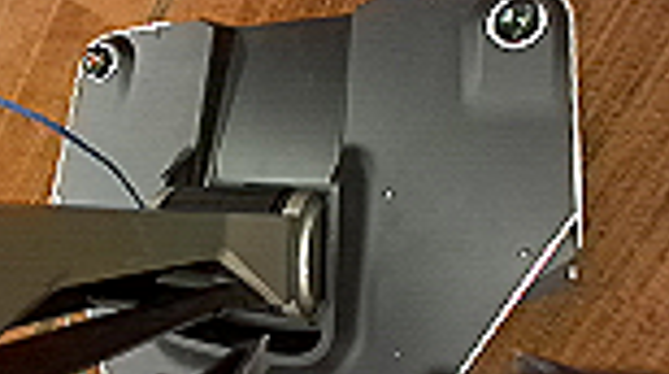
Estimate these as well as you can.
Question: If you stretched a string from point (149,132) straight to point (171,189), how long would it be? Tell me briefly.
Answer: Straight-line distance, point (149,132) to point (171,189): 15.8 centimeters.

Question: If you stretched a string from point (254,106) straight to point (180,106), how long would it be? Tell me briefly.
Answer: Straight-line distance, point (254,106) to point (180,106): 9.4 centimeters.

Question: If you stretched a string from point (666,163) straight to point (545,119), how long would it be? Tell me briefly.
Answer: Straight-line distance, point (666,163) to point (545,119): 33.9 centimeters.

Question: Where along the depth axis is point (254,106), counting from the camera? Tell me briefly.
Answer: From the viewpoint of this photo, point (254,106) is 51.4 centimeters away.

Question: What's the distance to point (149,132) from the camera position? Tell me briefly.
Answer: The distance from the camera to point (149,132) is 50.9 centimeters.

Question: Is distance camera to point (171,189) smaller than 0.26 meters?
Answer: no

